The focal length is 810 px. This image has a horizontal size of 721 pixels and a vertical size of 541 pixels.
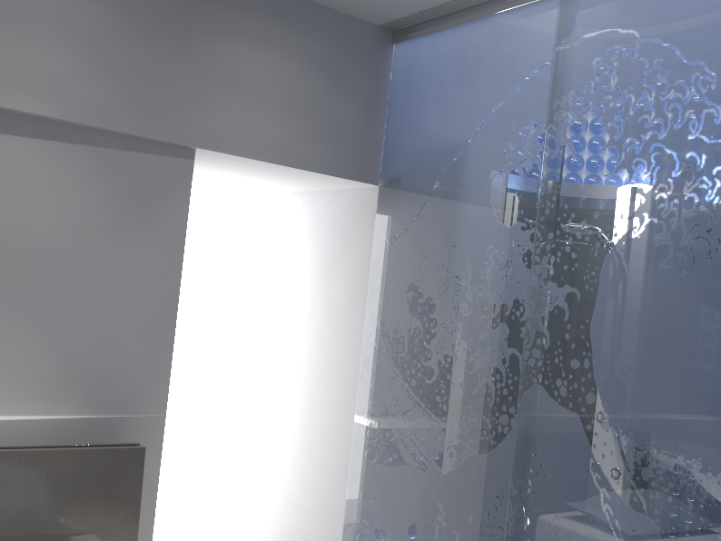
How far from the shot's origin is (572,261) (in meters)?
2.84

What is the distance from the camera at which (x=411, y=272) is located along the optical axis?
3.58 metres

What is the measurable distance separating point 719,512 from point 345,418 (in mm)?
1924

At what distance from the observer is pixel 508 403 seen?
3044mm

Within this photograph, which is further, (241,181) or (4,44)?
(241,181)

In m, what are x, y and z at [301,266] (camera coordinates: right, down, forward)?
(-0.32, -0.02, 4.36)

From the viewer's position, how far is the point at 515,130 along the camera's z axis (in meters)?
3.16

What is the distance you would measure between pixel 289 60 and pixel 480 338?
146 cm

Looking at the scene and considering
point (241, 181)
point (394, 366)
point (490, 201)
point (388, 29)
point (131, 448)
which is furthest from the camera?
point (241, 181)

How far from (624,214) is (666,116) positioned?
34 cm

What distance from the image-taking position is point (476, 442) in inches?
124

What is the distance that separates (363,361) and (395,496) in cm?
64

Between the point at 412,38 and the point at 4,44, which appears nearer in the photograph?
the point at 4,44

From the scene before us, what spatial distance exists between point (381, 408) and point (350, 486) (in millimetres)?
437

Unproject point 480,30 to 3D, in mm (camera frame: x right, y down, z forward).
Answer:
(502, -1003, 3376)

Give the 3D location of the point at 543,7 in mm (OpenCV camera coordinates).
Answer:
(701, -1008, 3104)

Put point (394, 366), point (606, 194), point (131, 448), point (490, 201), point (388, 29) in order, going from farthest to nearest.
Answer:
point (388, 29) → point (394, 366) → point (490, 201) → point (131, 448) → point (606, 194)

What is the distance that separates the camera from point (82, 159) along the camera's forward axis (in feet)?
9.96

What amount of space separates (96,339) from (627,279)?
196 cm

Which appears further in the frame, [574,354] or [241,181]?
[241,181]

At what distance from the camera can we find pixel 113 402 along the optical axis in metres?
3.14

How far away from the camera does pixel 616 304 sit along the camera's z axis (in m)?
2.68

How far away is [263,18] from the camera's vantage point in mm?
3437
